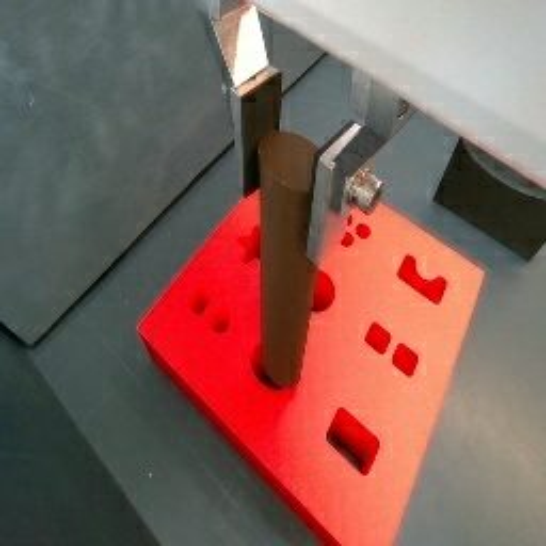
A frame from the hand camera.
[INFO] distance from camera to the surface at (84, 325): 340 millimeters
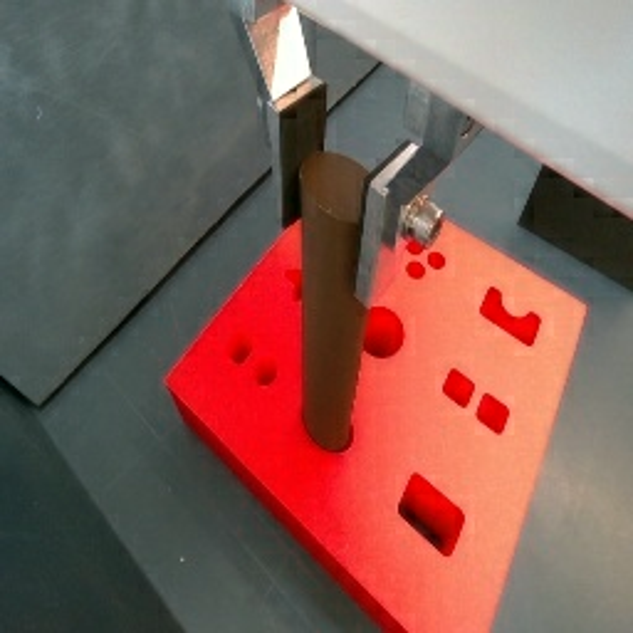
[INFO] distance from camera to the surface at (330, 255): 142 millimeters
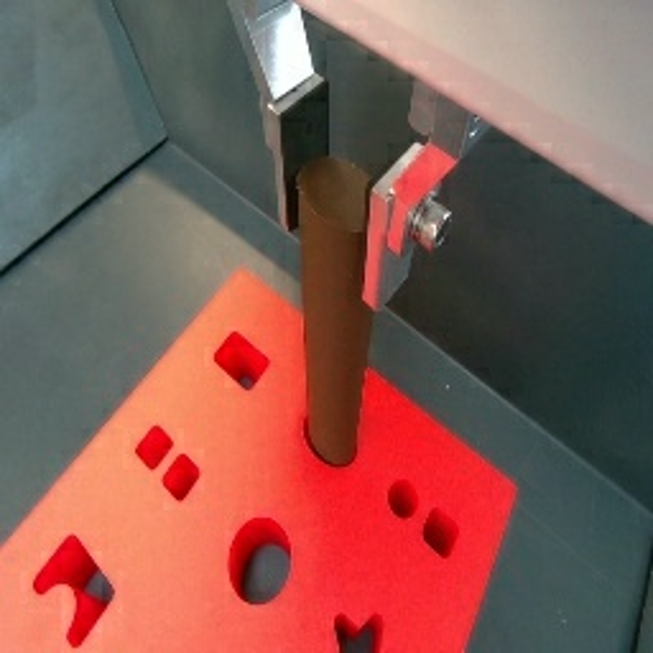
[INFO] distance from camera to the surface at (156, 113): 456 millimeters
